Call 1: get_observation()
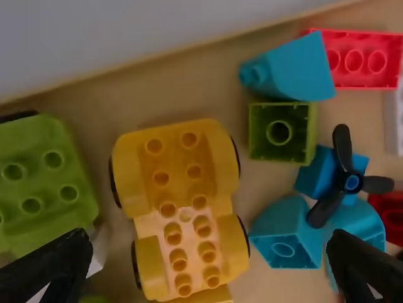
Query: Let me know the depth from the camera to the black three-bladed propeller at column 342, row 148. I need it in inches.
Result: ~5.5 inches
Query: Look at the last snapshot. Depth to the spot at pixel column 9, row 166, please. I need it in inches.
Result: ~4.0 inches
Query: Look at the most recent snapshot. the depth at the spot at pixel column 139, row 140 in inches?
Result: ~4.6 inches
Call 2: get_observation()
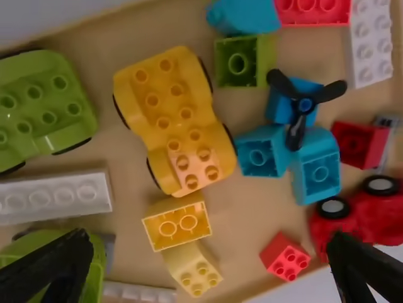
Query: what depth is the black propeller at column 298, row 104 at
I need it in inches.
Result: ~6.7 inches
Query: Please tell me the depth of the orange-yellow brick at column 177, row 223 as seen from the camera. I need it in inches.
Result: ~7.4 inches
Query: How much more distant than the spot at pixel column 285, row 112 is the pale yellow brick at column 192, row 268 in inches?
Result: ~1.2 inches
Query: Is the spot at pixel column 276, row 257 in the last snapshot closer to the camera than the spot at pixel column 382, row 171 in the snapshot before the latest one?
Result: no
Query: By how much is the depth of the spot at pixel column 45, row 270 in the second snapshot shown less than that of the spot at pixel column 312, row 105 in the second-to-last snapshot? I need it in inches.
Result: 2.0 inches
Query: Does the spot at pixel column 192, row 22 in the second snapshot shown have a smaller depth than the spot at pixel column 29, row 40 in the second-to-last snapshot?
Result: no
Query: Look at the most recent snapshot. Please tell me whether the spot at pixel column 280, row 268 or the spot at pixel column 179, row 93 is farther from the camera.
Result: the spot at pixel column 280, row 268
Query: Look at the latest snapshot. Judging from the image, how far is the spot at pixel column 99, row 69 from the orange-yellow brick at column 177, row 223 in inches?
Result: ~4.9 inches
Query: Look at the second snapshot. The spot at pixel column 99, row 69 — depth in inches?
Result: ~6.6 inches
